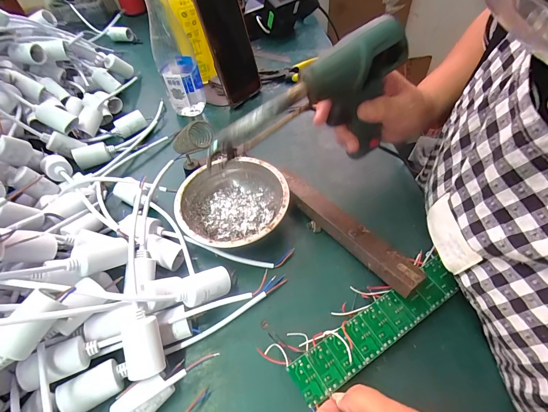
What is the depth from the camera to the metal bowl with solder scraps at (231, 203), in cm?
35.4
